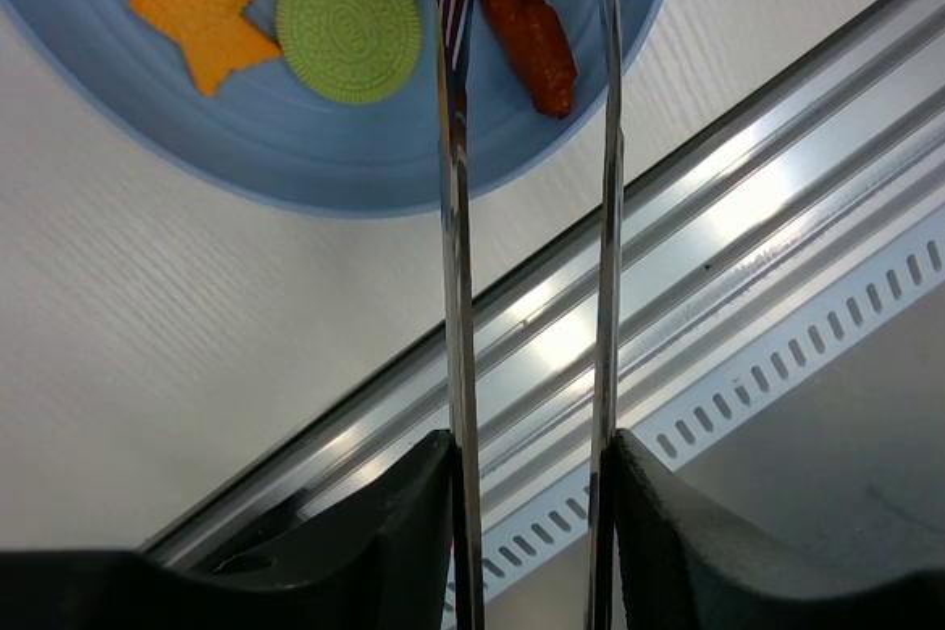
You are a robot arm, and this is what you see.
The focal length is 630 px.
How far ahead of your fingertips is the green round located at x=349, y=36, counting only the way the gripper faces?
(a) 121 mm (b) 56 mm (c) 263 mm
a
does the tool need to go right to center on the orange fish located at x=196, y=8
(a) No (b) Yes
a
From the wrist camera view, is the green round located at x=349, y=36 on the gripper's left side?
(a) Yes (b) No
a
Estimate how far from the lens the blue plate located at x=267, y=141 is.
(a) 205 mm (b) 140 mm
a
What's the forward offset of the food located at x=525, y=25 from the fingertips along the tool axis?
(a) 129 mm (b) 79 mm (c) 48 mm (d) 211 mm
a
